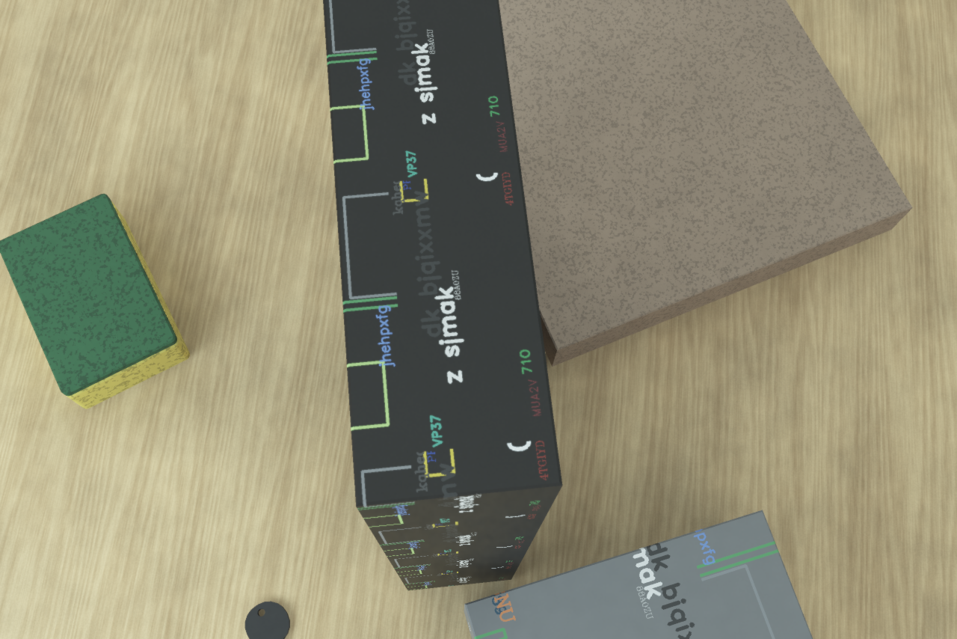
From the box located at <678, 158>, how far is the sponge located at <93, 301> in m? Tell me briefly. Roughly 0.344 m in a straight line.
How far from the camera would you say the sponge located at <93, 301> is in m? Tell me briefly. Around 0.566 m.
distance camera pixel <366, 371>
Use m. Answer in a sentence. The camera is 0.287 m from pixel <366, 371>.
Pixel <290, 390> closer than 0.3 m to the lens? No
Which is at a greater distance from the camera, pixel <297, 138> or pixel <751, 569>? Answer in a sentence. It would be pixel <297, 138>.
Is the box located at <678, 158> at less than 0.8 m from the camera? Yes
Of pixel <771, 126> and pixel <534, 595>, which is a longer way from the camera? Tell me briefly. Looks like pixel <771, 126>.
